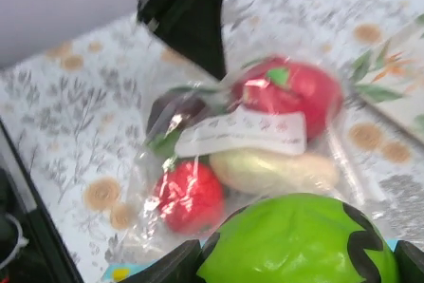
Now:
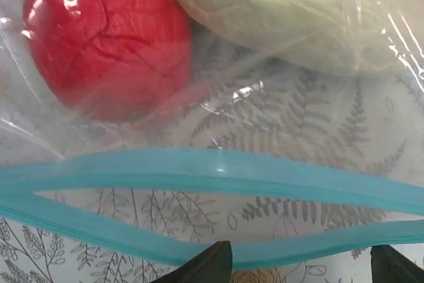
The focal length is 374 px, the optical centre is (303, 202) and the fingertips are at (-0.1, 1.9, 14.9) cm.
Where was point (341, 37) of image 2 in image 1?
[288, 180]
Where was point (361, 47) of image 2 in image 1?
[300, 184]
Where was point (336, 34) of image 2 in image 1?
[286, 180]
